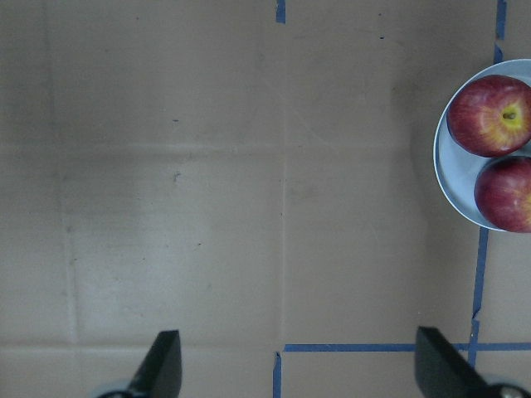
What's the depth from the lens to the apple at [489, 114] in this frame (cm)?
approximately 35.6 centimetres

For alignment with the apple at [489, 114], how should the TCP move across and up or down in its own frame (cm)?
19.2 centimetres right, then 11.7 centimetres up

